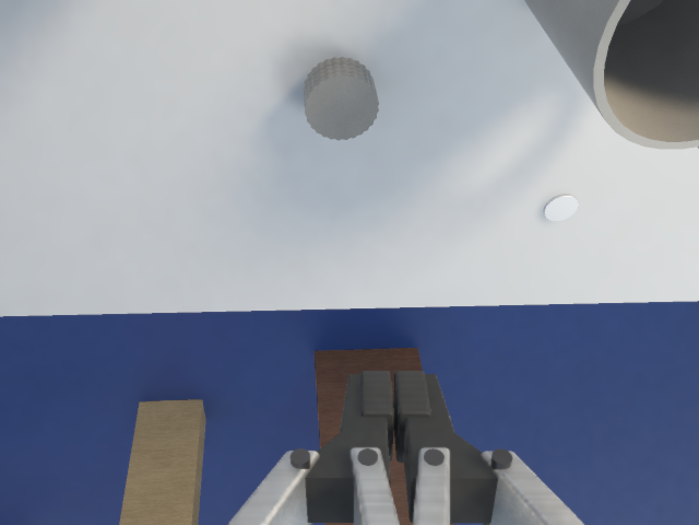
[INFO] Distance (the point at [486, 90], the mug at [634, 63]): 0.062 m
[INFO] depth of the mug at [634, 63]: 0.229 m
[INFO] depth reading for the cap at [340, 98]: 0.249 m
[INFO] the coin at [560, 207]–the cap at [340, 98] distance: 0.147 m
